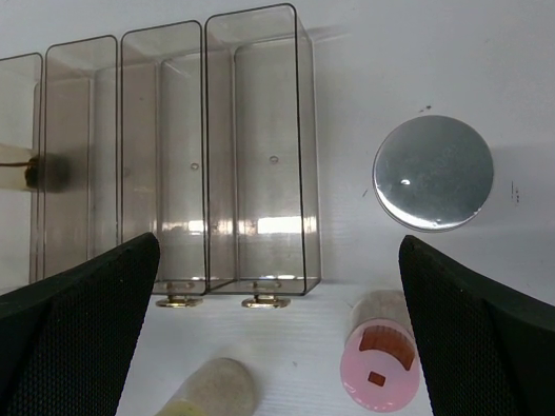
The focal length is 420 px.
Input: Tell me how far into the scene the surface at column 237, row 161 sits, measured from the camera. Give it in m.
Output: Around 0.39 metres.
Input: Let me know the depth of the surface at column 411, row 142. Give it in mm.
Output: Around 202 millimetres.
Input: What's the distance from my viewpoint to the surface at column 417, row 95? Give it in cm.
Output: Around 34 centimetres.
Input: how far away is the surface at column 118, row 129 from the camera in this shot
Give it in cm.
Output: Around 43 centimetres.
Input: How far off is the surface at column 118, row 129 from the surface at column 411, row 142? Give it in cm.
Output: Around 33 centimetres.
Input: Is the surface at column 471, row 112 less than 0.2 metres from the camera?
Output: No.
